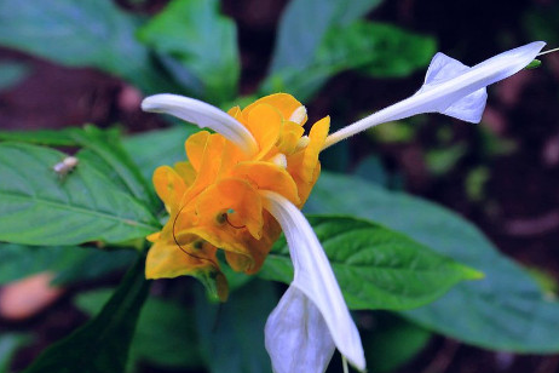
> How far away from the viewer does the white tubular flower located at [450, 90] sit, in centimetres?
19.9 cm
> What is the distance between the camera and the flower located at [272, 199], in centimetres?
20.1 cm
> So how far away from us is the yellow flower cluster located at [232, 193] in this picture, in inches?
8.0 in
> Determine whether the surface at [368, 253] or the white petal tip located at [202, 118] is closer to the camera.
the white petal tip located at [202, 118]
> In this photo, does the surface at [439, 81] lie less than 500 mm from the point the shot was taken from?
yes
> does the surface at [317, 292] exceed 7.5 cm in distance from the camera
yes
